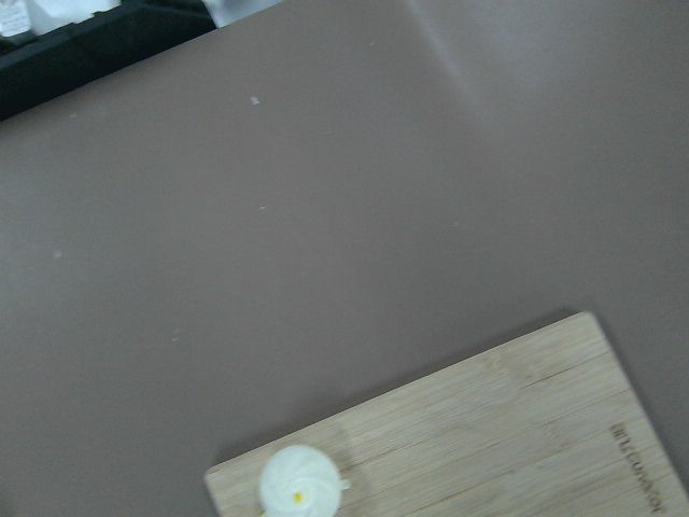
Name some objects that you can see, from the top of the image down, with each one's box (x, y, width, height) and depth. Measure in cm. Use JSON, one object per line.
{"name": "wooden cutting board", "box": [206, 313, 483, 204], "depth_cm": 37.9}
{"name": "white round object", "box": [259, 445, 84, 72], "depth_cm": 34.7}

